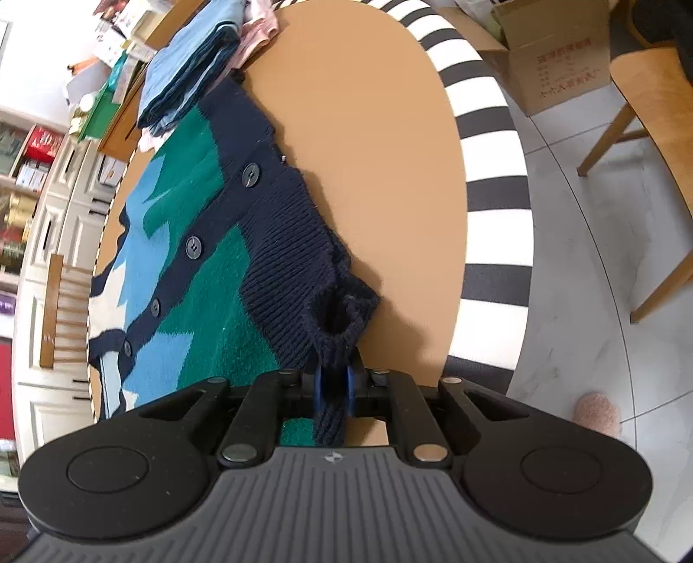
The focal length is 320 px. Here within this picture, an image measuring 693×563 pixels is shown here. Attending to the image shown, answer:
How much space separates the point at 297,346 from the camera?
0.563 feet

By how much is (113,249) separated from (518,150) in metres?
0.69

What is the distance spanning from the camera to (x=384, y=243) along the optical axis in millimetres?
173

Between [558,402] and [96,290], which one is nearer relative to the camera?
[96,290]

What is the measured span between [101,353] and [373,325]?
535 mm

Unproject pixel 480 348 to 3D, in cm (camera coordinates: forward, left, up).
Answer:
(13.4, -6.2, -2.6)

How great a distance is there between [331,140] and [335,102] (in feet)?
0.12

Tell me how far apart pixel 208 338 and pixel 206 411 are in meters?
0.18

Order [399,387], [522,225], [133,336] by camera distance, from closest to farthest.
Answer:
[399,387] < [522,225] < [133,336]

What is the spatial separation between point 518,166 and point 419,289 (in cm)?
8.1

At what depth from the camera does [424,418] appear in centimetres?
7.1

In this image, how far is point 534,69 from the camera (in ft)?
1.91

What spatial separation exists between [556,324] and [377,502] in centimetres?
80.8

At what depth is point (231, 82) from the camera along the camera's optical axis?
308 mm

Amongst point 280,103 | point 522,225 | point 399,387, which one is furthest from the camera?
point 280,103

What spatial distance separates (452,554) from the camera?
3.3 centimetres

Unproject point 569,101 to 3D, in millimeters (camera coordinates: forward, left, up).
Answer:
(679, -697, 577)

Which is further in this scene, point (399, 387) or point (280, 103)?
point (280, 103)

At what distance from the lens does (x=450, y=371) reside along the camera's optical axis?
5.53 inches

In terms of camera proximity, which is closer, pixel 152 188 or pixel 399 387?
pixel 399 387

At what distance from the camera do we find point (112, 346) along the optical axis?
41.4 centimetres

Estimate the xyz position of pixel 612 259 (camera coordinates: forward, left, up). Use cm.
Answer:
(59.4, -67.4, 7.6)

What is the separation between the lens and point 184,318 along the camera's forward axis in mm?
268
